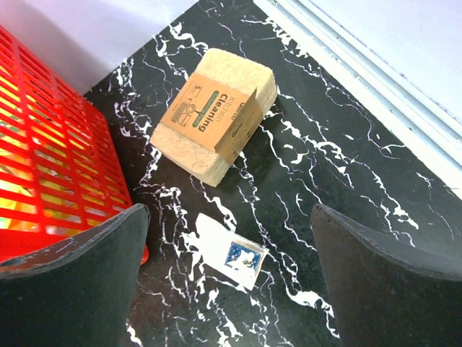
to avoid bumping into the red basket at (63, 186), should the gripper go left or right?
=> right
To get to the red basket at (63, 186) in this view, which way must the small white packet slide, left or right?
=> left
Which direction on screen, down or up, brings the small white packet to the red basket at (63, 186)?
=> up
